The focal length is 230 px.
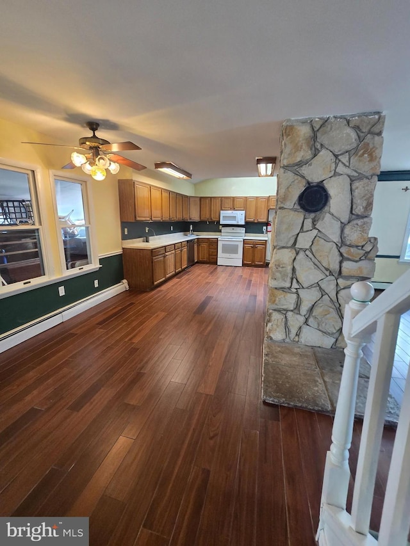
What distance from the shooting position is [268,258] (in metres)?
7.29

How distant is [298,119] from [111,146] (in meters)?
1.93

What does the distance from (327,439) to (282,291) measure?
142cm

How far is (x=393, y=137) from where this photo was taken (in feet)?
9.18

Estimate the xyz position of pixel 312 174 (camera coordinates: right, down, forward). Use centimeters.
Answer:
(111, -101, 236)

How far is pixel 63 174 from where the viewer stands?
10.4 ft

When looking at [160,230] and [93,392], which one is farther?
[160,230]

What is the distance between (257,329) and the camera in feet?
10.6

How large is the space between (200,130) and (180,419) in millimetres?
2812

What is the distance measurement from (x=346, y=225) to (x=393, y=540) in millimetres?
2317

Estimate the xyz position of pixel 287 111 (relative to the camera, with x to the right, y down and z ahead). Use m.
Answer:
(0.76, -1.48, 2.11)

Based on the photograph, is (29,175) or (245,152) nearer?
(29,175)

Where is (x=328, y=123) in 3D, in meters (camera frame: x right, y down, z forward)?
(1.20, -1.45, 2.23)

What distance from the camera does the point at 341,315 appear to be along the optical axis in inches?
100

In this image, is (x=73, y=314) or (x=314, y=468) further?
(x=73, y=314)

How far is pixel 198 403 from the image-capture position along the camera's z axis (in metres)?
1.90

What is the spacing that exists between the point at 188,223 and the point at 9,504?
751 cm

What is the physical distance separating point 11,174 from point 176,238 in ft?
14.5

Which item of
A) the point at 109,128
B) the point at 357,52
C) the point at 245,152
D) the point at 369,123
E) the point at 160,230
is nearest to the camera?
the point at 357,52

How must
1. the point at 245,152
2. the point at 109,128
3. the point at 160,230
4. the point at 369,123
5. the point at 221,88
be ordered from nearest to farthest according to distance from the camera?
the point at 221,88 → the point at 369,123 → the point at 109,128 → the point at 245,152 → the point at 160,230

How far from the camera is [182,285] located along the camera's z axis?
5.23 meters

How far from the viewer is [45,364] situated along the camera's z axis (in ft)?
7.79

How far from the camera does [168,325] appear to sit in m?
3.28
